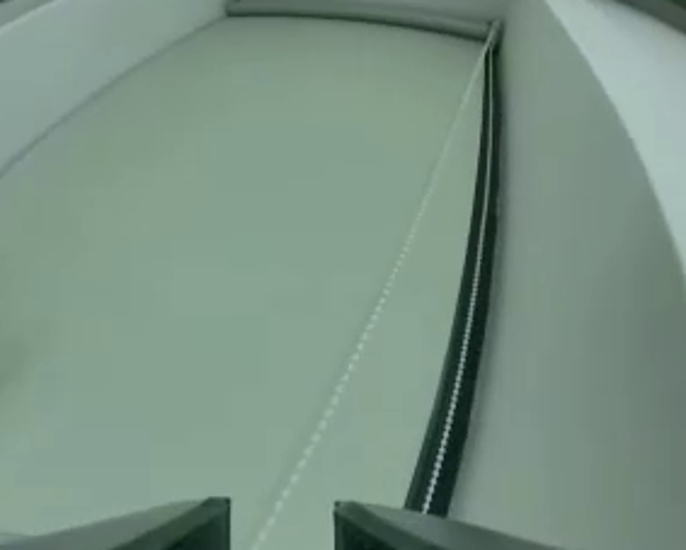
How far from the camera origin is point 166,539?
0.07 metres

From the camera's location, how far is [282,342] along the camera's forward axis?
0.31m

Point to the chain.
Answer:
[359,347]

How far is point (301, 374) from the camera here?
299 mm

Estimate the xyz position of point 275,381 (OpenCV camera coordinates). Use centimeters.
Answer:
(-5.5, 8.9, 29.2)

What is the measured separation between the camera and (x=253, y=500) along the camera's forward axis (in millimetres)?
234

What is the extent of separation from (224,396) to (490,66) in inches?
30.57

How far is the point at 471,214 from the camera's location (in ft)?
1.43

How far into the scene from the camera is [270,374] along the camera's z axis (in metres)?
0.29

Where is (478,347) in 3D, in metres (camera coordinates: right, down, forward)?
(0.128, 0.066, 0.338)

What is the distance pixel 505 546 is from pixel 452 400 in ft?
0.84

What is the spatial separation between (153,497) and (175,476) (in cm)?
2.4

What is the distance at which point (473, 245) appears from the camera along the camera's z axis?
40.8 cm

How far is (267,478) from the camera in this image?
0.806 ft
